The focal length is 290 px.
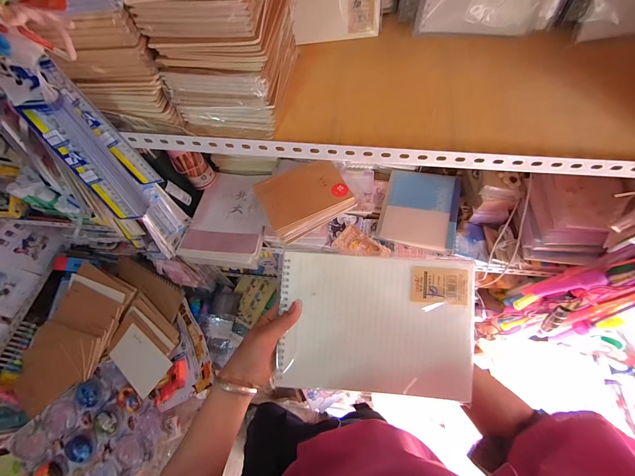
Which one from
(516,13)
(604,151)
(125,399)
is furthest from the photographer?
(125,399)

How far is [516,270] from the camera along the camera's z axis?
710 mm

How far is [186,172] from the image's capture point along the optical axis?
2.381ft

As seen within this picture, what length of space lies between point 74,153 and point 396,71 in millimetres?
510

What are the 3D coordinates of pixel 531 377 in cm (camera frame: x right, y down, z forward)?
(80.0, 52.3, 107.3)

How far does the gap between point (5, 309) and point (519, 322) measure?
1676mm

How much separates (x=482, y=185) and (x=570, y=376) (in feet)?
2.999

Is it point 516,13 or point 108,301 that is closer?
point 516,13

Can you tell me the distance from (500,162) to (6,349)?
1472mm

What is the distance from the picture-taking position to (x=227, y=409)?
0.356 m

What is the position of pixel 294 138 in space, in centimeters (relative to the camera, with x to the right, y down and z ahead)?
(-3.5, -15.2, 43.6)

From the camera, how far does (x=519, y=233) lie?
26.68 inches

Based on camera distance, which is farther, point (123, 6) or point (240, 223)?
point (240, 223)

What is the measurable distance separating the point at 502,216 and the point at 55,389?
4.845 ft

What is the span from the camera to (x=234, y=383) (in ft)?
1.172

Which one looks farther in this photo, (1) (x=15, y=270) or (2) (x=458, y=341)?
(1) (x=15, y=270)

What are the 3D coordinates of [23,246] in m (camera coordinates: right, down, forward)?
(-1.047, 0.030, 1.020)

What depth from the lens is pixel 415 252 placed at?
702 millimetres

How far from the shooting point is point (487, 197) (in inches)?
27.60

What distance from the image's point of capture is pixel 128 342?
38.27 inches

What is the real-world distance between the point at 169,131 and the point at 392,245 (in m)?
0.533

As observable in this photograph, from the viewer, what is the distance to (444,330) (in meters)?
0.371

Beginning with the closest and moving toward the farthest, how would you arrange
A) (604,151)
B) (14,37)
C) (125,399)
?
(14,37) → (604,151) → (125,399)
